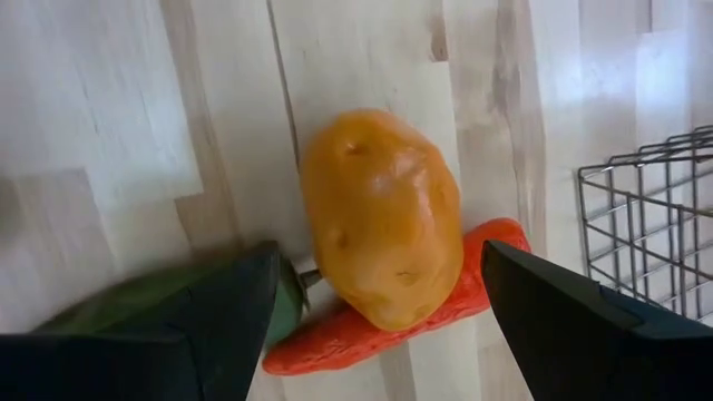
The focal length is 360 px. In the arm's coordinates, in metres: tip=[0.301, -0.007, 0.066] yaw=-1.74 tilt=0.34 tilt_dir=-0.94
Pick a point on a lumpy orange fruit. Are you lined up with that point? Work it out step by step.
Lumpy orange fruit: at (383, 217)
Going straight down, the gripper lands at: (370, 242)
Offset right in the image ≈ 0.005 m
Offset up in the image ≈ 0.009 m
Image right, in the arm's axes = (cos(yaw), sin(yaw)) = (cos(-1.74), sin(-1.74)) = (-0.168, -0.986)
Image up, in the arm's axes = (-sin(yaw), cos(yaw)) = (0.986, -0.168)
Move = offset right × image right + offset up × image up = 0.005 × (-0.168, -0.986) + 0.009 × (0.986, -0.168) = (0.008, -0.006) m
Goal = tip + move = (0.301, -0.007) + (0.008, -0.006) = (0.309, -0.013) m
Length of the move = √(0.008² + (-0.006)²) = 0.010 m
Lined up (within 0.02 m)? 0.010 < 0.02, so yes
